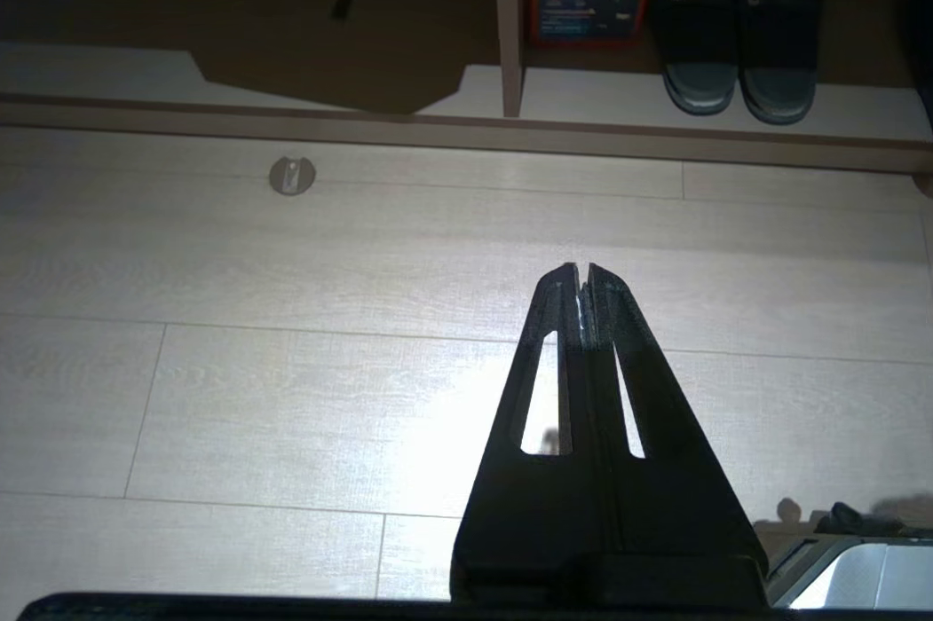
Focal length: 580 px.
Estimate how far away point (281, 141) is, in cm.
75.0
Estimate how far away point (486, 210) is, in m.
0.728
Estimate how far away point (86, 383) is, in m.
0.668
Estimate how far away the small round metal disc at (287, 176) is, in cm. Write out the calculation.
Actual size ≈ 5.8 cm
Opposite edges: (270, 176), (315, 176)
Apparent size = 315 − 270 = 45 px
Depth = focal length × actual size ÷ apparent size = 580 × 5.8 ÷ 45 = 74.8 cm
